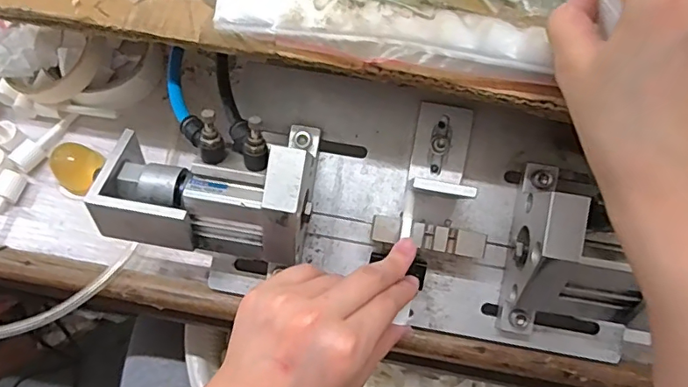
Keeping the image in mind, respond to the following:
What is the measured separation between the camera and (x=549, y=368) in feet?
1.16

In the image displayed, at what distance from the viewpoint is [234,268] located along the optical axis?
1.187 ft

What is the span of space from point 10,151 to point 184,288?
17.3 centimetres

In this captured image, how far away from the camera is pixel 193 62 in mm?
437

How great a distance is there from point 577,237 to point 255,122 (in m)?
0.18

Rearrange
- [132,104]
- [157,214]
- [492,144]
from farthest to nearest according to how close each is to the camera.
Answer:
1. [132,104]
2. [492,144]
3. [157,214]

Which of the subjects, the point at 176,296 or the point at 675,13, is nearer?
the point at 675,13

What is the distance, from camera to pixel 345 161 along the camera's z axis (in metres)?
0.36

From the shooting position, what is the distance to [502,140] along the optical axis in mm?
353

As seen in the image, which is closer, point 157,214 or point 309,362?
point 309,362

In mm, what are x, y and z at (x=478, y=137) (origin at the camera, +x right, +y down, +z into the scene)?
(91, -37, 354)

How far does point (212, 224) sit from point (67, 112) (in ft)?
0.63

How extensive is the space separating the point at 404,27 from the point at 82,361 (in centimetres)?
102.4

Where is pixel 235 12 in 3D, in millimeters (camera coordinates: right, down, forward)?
(-59, -97, 279)

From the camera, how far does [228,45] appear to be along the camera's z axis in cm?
28.4

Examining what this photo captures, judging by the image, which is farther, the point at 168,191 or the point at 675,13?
the point at 168,191

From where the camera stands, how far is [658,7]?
7.14 inches

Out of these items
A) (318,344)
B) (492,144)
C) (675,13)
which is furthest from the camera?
(492,144)

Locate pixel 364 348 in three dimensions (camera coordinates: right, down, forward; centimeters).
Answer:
(0.9, 7.4, 24.7)

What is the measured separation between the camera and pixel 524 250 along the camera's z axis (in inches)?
12.32

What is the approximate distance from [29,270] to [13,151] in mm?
93

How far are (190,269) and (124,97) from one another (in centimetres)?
15.2

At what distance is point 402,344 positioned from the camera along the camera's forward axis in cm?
36.0
